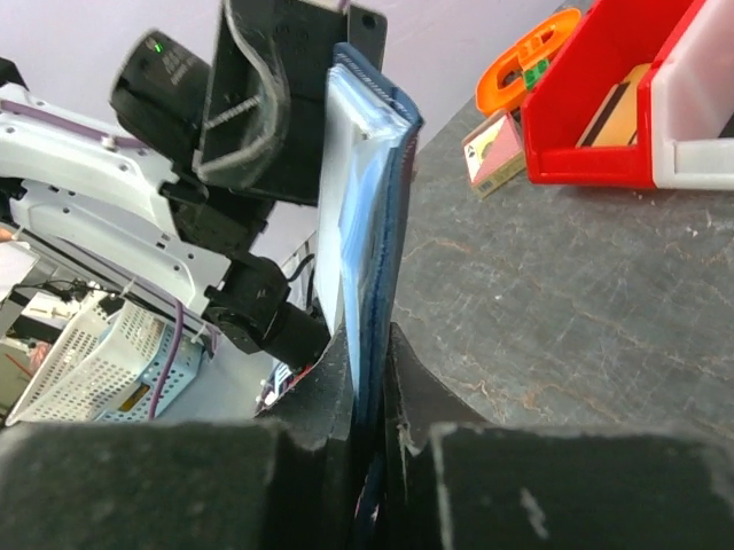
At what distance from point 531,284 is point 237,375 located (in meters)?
0.488

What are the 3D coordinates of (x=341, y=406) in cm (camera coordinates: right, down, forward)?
(-0.4, 2.3, 8.5)

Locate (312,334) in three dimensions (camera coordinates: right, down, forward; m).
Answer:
(-0.061, 0.067, 0.562)

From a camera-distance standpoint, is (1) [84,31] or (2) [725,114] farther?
(1) [84,31]

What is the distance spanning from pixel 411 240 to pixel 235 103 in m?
0.379

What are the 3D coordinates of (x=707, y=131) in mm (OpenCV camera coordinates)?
(224, -95, 319)

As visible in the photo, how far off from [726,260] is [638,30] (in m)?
0.245

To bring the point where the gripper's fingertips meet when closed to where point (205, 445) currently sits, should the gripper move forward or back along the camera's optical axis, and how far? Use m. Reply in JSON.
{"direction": "back", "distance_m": 0.116}

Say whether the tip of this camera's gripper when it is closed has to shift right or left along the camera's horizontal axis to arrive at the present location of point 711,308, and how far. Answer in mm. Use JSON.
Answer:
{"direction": "right", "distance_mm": 195}

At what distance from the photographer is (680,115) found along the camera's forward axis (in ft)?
1.005

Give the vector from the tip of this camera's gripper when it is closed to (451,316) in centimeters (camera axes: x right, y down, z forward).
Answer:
(7.6, 2.1, 30.0)

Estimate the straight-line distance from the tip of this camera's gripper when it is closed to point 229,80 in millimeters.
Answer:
149

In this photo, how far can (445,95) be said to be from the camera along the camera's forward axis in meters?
0.761

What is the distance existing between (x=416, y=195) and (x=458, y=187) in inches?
3.19

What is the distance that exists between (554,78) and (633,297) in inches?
7.97

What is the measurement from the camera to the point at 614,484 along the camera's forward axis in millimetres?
31

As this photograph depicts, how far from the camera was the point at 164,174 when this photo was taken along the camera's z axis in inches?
14.50

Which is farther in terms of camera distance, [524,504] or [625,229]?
[625,229]

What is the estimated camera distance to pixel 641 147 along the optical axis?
0.321 m

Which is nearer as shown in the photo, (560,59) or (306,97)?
(306,97)

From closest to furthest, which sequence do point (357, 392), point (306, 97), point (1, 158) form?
point (357, 392), point (306, 97), point (1, 158)

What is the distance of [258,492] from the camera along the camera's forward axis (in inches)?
1.26

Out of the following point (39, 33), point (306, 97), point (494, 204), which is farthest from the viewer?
point (39, 33)

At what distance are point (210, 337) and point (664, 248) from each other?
75.7cm

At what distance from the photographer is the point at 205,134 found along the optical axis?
231 mm

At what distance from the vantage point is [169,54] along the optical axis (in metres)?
0.299

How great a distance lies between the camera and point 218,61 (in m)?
0.230
